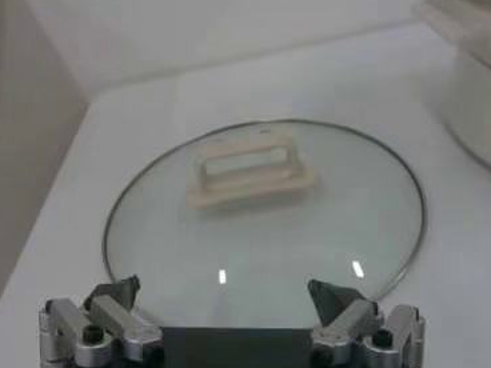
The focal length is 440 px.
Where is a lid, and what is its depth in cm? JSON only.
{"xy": [279, 203], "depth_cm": 39.2}
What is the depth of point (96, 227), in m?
0.428
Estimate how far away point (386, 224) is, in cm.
34.4
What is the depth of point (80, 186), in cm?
49.3
